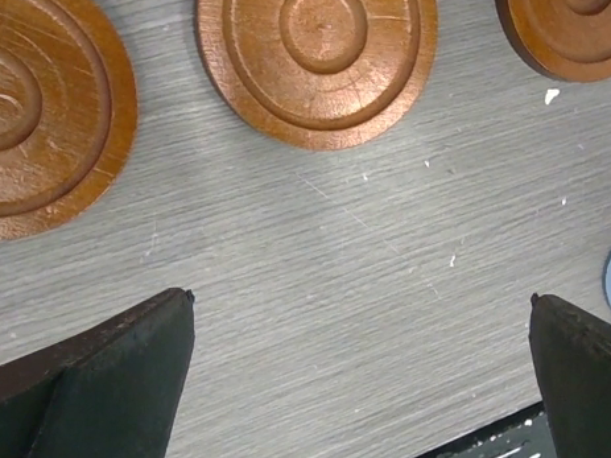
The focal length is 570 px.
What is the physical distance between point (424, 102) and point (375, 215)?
0.204ft

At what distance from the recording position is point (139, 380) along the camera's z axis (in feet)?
0.39

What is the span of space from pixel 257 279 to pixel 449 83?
0.448ft

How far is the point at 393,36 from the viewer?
10.22 inches

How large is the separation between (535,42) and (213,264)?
195 millimetres

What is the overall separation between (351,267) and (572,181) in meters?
0.14

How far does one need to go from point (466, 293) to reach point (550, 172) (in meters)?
0.09

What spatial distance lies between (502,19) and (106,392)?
258 mm

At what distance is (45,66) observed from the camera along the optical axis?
0.23 meters

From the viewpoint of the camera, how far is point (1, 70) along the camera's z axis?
22.7 centimetres

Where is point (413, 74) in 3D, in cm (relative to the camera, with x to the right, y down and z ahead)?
(5.2, -7.3, 26.6)

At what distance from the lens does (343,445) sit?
1.045 feet

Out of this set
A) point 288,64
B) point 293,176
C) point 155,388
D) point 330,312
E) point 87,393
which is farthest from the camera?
point 330,312

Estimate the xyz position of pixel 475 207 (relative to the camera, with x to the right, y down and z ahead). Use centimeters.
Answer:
(9.4, -1.2, 30.4)

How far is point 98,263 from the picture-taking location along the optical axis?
0.26 meters

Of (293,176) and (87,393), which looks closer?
(87,393)

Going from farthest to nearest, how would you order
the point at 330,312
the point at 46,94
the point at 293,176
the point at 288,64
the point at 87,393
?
the point at 330,312 > the point at 293,176 > the point at 288,64 > the point at 46,94 > the point at 87,393

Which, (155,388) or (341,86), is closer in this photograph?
(155,388)

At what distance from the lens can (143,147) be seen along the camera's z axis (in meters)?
0.25

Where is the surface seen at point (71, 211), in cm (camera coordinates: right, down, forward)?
(-9.3, -0.7, 24.1)

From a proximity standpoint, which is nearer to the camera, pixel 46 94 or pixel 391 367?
pixel 46 94

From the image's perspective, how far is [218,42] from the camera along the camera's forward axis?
0.24 m

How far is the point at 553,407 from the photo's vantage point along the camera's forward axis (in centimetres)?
12.4
